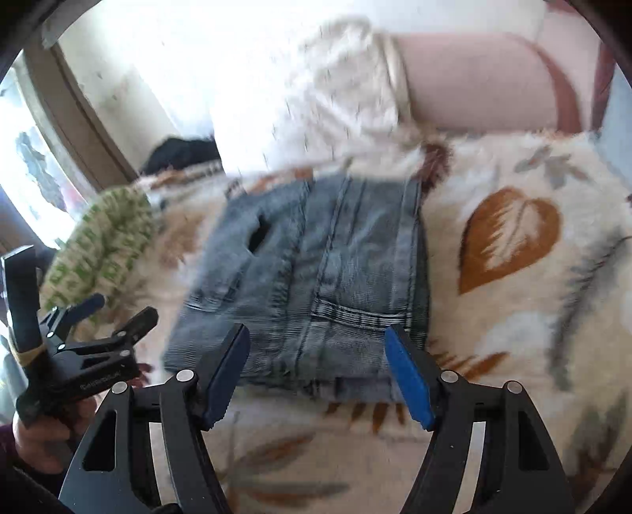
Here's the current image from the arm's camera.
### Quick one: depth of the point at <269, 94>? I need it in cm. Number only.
33.9

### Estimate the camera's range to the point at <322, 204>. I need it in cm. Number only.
20.3

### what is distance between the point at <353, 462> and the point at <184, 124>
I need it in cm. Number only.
109.3

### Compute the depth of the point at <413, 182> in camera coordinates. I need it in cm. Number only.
20.8

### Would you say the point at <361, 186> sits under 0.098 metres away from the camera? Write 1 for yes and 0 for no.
0

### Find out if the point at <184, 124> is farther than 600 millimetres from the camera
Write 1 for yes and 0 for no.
1

